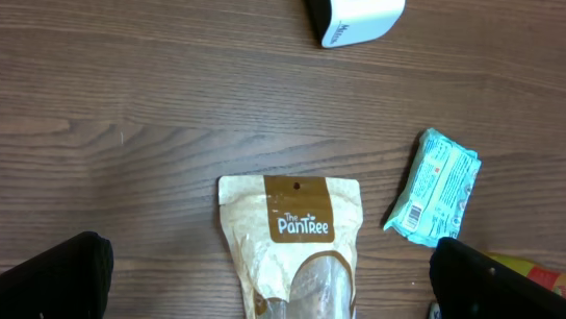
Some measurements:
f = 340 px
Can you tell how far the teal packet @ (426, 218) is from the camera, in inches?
Depth: 14.1 in.

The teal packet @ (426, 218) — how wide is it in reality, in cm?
7.2 cm, roughly.

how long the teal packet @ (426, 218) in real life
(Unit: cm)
Estimated 11.8 cm.

